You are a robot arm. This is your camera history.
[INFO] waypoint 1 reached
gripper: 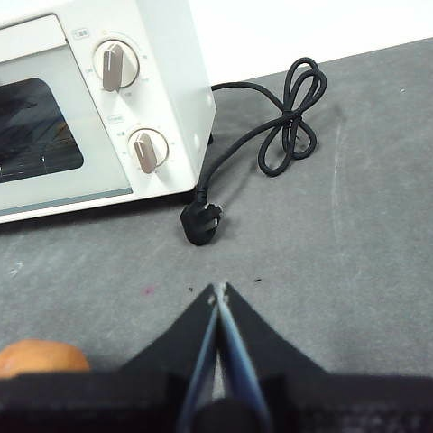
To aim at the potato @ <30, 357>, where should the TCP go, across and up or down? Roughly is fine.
Left by 4 inches / down by 3 inches
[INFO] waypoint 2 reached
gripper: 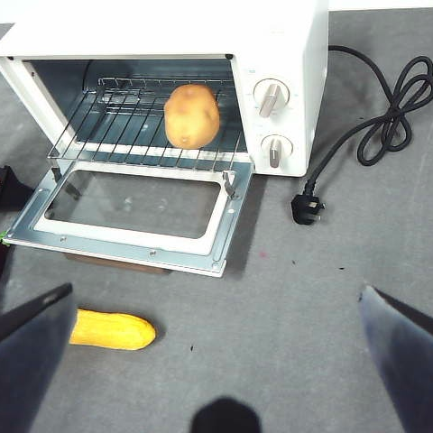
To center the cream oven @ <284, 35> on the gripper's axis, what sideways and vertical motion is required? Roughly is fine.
Right by 2 inches / up by 4 inches
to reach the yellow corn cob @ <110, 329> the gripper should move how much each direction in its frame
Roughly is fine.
Left by 4 inches / down by 8 inches / forward by 9 inches
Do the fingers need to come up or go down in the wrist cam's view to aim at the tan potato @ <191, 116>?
Up
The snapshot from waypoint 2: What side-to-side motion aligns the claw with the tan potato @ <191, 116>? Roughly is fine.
Left by 1 inch
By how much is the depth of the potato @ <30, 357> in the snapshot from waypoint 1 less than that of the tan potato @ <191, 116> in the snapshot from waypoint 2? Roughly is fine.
9 inches
